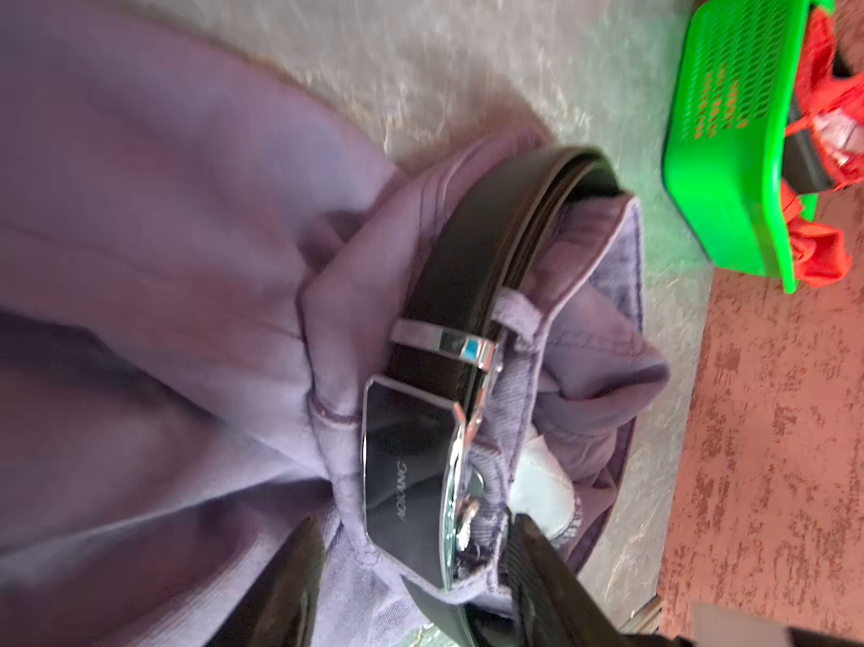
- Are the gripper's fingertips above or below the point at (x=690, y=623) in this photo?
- The gripper's fingertips appear above the point at (x=690, y=623) in the photo.
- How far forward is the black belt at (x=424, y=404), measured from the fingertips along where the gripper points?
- To be level with the black belt at (x=424, y=404), the gripper must still advance 3.2 cm.
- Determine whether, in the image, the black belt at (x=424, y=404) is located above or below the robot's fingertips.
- In the image, the black belt at (x=424, y=404) is above the robot's fingertips.
